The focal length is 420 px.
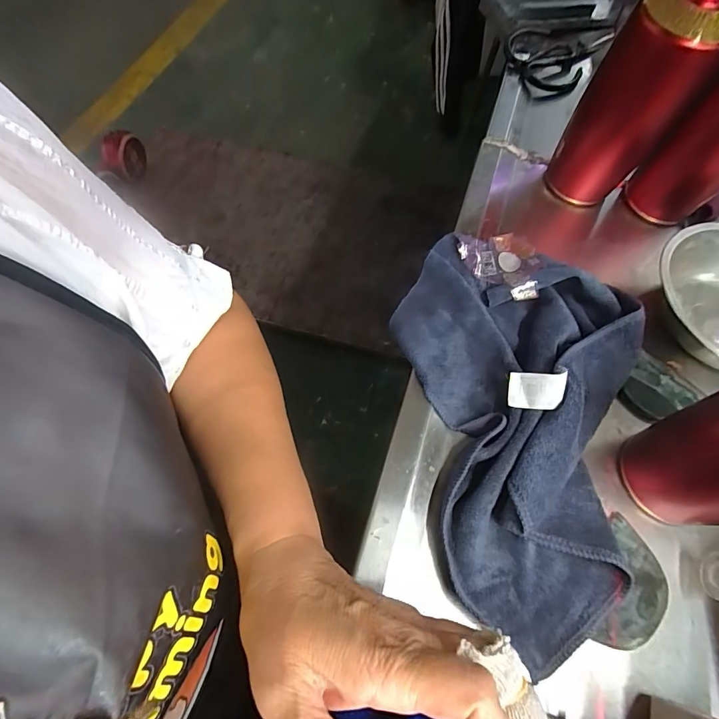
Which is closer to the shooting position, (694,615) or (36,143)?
(36,143)

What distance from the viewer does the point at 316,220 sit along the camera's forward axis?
1217mm

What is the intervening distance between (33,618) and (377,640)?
12.7 centimetres

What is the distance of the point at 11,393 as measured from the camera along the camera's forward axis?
0.151 meters

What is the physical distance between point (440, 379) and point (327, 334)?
725 millimetres

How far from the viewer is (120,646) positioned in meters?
0.151

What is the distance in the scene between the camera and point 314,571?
0.690 ft

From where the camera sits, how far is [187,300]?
26.4 centimetres

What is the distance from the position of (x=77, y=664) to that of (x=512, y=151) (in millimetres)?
558

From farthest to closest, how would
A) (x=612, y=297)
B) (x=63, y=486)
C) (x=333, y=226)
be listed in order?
(x=333, y=226) → (x=612, y=297) → (x=63, y=486)

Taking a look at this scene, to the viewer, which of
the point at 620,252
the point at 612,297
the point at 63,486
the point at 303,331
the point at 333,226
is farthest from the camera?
the point at 333,226

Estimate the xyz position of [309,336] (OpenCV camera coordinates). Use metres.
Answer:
(-0.127, -0.058, 1.064)

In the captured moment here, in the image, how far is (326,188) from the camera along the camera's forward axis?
4.204 feet

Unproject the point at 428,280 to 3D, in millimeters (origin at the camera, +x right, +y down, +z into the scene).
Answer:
(64, -73, 390)

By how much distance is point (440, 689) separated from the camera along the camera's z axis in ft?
0.540

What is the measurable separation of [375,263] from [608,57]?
0.821 meters

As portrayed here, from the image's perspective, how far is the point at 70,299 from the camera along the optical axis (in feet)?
0.577

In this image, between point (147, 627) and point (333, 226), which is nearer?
point (147, 627)

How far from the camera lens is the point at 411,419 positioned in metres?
0.340

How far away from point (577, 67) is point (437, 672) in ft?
2.363

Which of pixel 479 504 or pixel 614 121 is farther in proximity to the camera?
pixel 614 121

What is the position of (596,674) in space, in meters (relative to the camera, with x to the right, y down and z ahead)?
(0.161, 0.213, 0.284)

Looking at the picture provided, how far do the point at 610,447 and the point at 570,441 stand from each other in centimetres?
8.7
